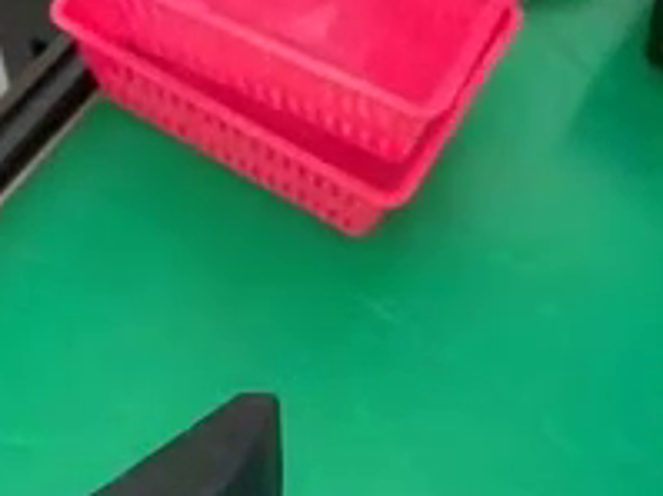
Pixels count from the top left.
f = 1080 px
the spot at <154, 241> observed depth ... 43 centimetres
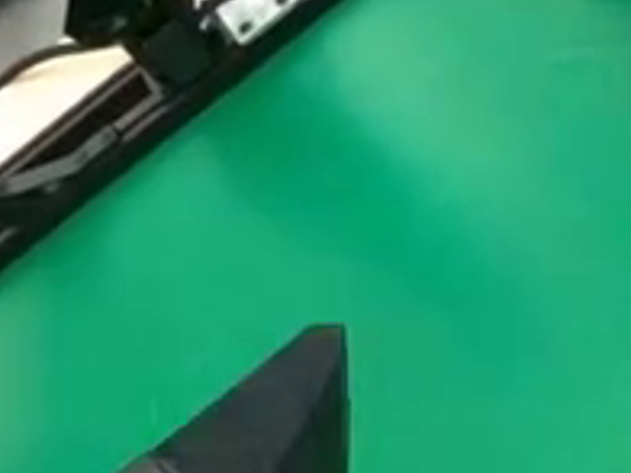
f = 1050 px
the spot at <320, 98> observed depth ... 64 centimetres
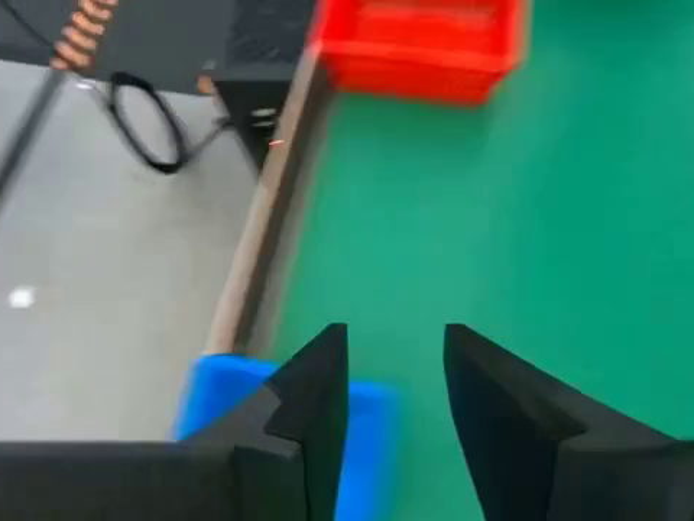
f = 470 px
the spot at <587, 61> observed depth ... 40 centimetres
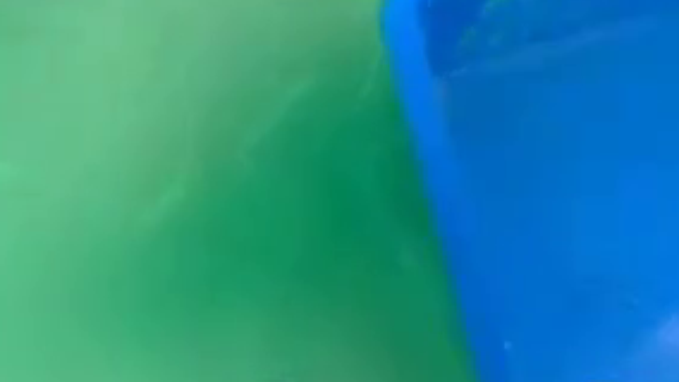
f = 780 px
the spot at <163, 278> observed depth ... 16 centimetres
